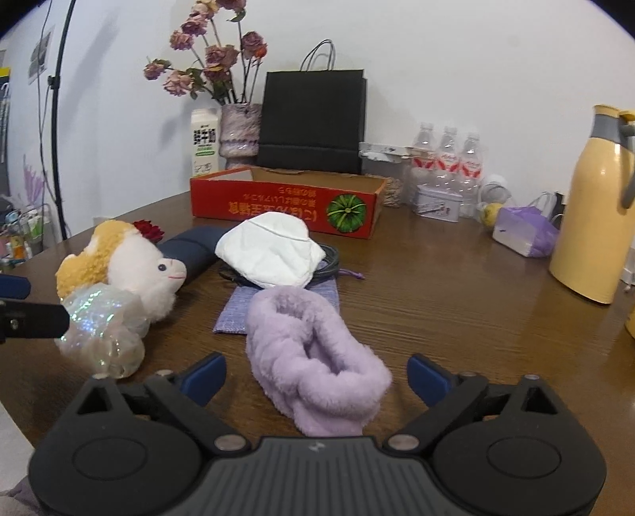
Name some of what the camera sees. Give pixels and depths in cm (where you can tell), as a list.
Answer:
- fluffy lilac headband (313, 357)
- dark blue case (190, 249): 28.8 cm
- dark cable (329, 254)

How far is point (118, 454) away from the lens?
43 millimetres

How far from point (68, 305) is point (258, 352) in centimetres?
13.5

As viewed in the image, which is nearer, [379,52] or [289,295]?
[289,295]

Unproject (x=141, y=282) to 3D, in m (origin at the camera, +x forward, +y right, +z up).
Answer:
(0.189, -0.131, 0.003)

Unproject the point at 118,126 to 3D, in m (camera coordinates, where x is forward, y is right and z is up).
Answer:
(0.850, -0.804, 0.641)

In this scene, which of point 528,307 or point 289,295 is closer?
point 289,295

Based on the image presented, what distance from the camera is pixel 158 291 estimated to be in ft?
0.641

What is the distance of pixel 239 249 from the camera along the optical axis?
283 millimetres

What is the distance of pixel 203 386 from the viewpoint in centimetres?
10.4

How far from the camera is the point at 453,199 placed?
58.2 cm

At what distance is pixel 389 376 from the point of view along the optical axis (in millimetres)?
120

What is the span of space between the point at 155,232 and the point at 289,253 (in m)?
0.215

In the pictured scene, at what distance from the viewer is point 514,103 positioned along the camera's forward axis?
0.527 m

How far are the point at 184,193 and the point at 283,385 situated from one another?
740mm

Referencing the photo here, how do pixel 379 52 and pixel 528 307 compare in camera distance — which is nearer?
pixel 528 307

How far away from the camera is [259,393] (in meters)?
0.167

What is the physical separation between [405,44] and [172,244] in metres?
0.739
